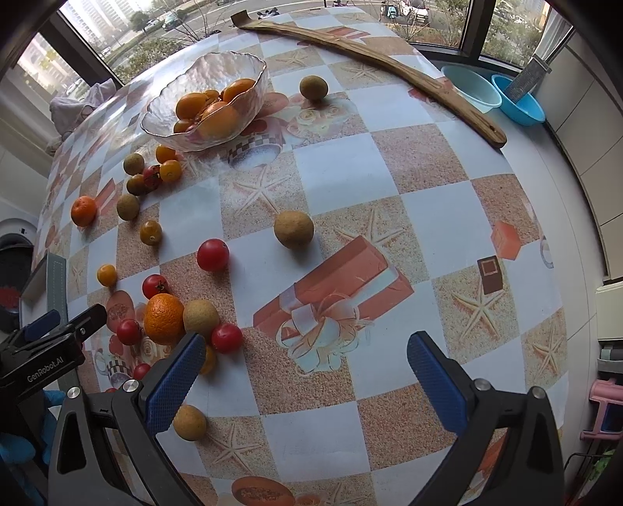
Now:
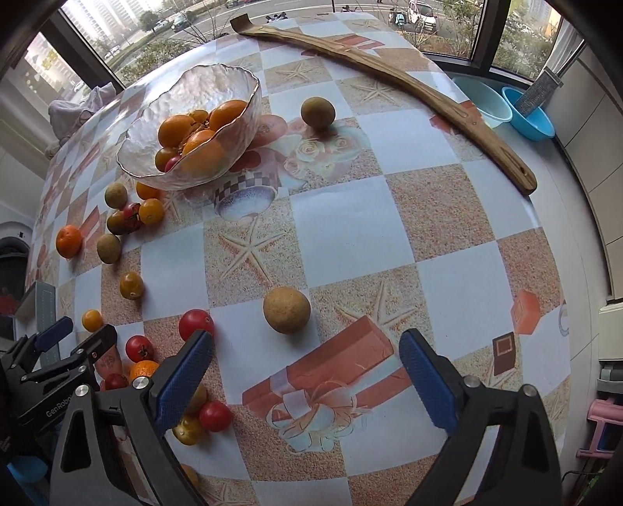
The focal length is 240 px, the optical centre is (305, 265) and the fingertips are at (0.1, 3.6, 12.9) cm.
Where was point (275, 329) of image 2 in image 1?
[284, 244]
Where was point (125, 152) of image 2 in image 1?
[147, 122]
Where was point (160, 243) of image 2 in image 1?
[178, 196]
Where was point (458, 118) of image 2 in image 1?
[432, 89]
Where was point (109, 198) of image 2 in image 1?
[129, 165]
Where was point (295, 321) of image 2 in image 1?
[301, 233]
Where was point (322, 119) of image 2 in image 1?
[317, 92]
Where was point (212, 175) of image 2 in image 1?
[227, 136]
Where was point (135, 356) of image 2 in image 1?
[151, 291]
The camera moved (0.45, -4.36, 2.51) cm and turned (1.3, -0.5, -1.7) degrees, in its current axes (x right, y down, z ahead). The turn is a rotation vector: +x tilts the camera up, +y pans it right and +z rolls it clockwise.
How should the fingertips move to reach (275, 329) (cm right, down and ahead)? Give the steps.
In image 1: (284, 244)
Lens distortion: small
With the camera's turn undone = (284, 244) rotated by (-1.3, 0.5, 1.7) degrees = (287, 249)
Shift in y = 249 - 329 = -80 px
Pixels from centre = 249 - 265 = -16 px
Depth = (focal length * move down - pixels from centre * move ahead) / shift = (240 * (-4.36) - (-16) * 2.51) / (-80) = (-1046.4 - (-40.16)) / (-80) = -1006.24 / (-80) = 12.6 cm
Right of the camera = (x - centre x) * depth / focal length = (275 - 305) * 12.6 / 240 = -1.6 cm
Down from the camera = (y - centre y) * depth / focal length = (329 - 265) * 12.6 / 240 = 3.4 cm
Offset = (right, down, depth) - fingertips = (-1.6, 3.4, 12.6) - (0.1, 3.6, 12.9) = (-1.7, -0.2, -0.3) cm
Between the fingers? yes
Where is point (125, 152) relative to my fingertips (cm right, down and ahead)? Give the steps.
In image 1: (147, 122)
Lens distortion: too large to triangulate
Estimated depth ≈ 14.0 cm
Right of the camera ≈ -15.0 cm
Down from the camera ≈ -9.4 cm
Offset = (right, down, depth) - fingertips = (-15.0, -9.4, 14.0) - (0.1, 3.6, 12.9) = (-15.1, -13.0, 1.1) cm
Between the fingers? no
